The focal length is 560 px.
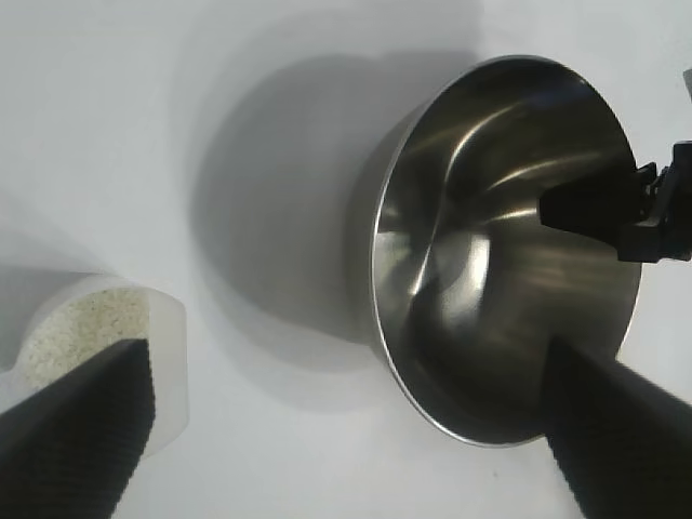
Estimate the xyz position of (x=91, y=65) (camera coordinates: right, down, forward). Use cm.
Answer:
(-13.1, -9.0, 28.1)

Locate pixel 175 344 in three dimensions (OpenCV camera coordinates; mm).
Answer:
(-85, 48, 269)

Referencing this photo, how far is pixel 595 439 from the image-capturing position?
102mm

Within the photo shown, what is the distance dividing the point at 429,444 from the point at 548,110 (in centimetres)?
24.4

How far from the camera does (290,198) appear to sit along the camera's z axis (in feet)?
1.12

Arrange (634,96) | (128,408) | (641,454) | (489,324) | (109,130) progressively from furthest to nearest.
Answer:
(634,96) > (489,324) > (109,130) > (128,408) > (641,454)

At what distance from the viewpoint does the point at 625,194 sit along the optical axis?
1.032 ft

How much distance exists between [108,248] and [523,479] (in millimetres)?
368

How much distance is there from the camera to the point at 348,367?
1.203 ft

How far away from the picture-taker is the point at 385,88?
1.231 ft

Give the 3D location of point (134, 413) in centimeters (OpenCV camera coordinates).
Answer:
(-4.4, 3.4, 11.4)

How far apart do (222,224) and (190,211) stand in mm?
19

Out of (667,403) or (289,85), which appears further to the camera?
(289,85)

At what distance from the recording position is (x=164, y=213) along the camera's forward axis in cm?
30.3

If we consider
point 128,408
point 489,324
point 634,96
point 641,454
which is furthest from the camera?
point 634,96

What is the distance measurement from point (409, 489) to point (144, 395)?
0.33 metres

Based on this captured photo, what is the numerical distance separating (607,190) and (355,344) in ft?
0.59

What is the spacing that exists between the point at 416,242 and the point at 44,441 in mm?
300

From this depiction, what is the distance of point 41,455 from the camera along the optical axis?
0.08 meters

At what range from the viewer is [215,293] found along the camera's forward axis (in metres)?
0.32

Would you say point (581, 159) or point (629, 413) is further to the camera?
point (581, 159)

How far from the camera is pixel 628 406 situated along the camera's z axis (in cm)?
9.1
